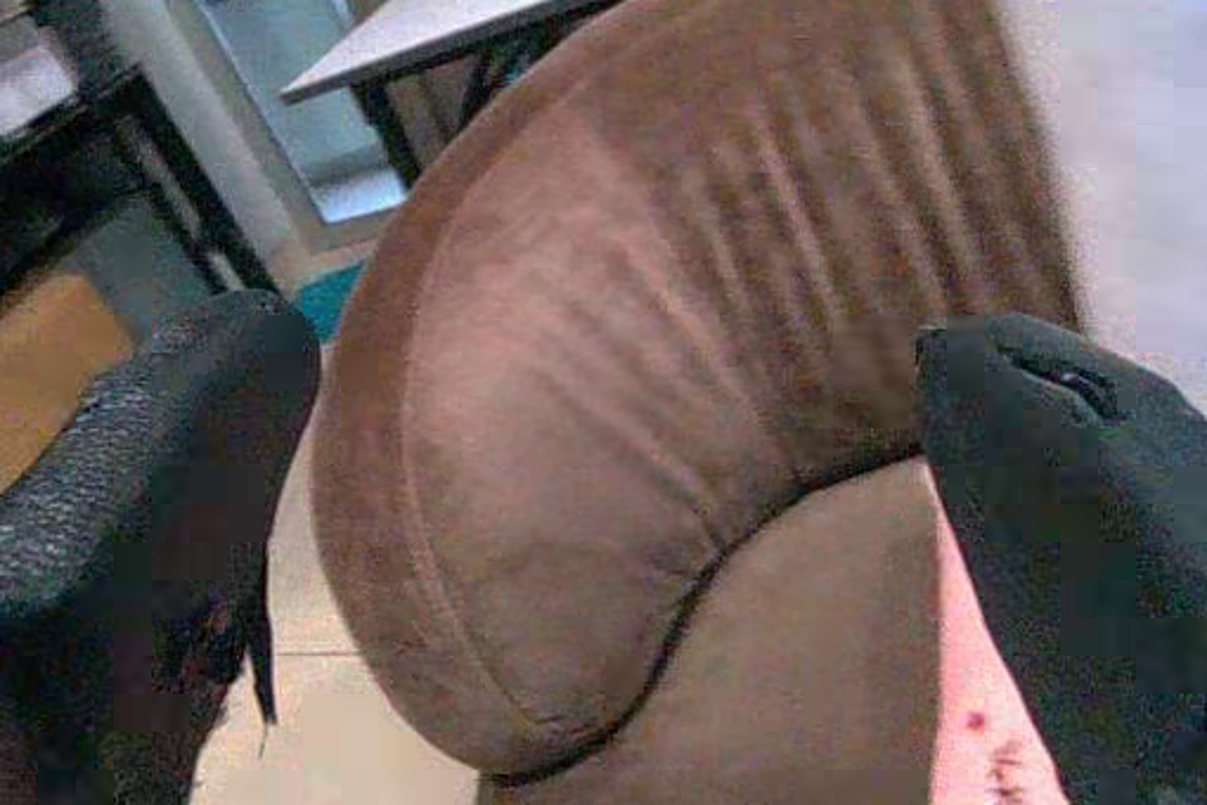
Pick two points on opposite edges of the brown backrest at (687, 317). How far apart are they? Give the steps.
Physical size ≈ 36.6 cm
Edges: (498, 105), (832, 480)
Apparent size = sqrt((832 - 498)^2 + (480 - 105)^2) = 502 px
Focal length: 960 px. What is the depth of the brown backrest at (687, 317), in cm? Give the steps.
Depth = focal length * physical size / apparent size = 960 * 36.6 / 502 = 70.0 cm
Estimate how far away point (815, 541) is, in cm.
67.0
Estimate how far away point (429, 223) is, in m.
0.644
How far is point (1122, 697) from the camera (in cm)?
6.9
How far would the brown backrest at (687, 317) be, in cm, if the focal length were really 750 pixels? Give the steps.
Depth = focal length * physical size / apparent size = 750 * 36.6 / 502 = 54.7 cm
